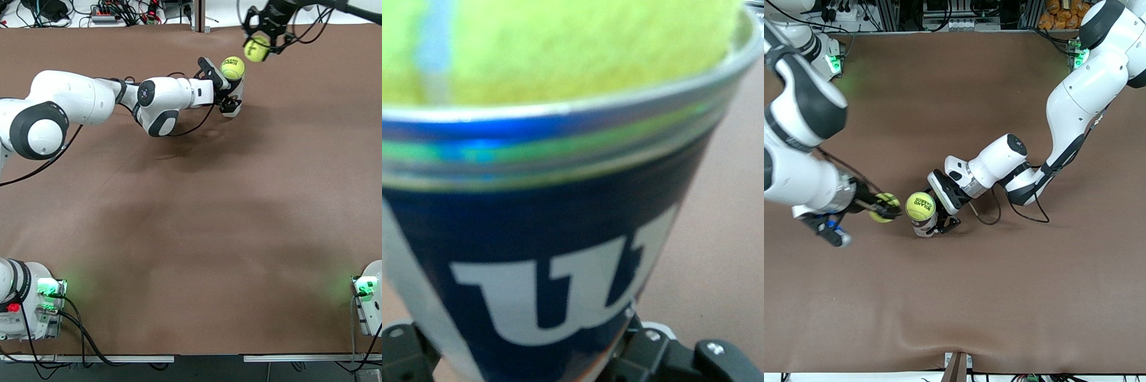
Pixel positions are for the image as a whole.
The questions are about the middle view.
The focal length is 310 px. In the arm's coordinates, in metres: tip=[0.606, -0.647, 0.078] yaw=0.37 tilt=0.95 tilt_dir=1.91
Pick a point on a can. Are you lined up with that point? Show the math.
Can: at (551, 262)
Going straight down, the gripper lands at: (534, 367)
Offset right in the picture ~ 0.006 m
Offset up in the picture ~ -0.049 m, after correcting for the viewing angle (in raw pixels, the point is above the landing spot)
Picture right, in the arm's axes = (cos(yaw), sin(yaw)) = (cos(0.37), sin(0.37)) = (0.932, 0.362)
Picture up, in the arm's axes = (-sin(yaw), cos(yaw)) = (-0.362, 0.932)
Move = offset right * picture right + offset up * picture up = 0.006 * (0.932, 0.362) + (-0.049) * (-0.362, 0.932) = (0.023, -0.043) m
Target = tip + move = (0.606, -0.647) + (0.023, -0.043) = (0.629, -0.690) m
Distance to move = sqrt(0.023**2 + (-0.043)**2) = 0.049 m
Lined up (within 0.02 m)? 0.049 >= 0.02, so no
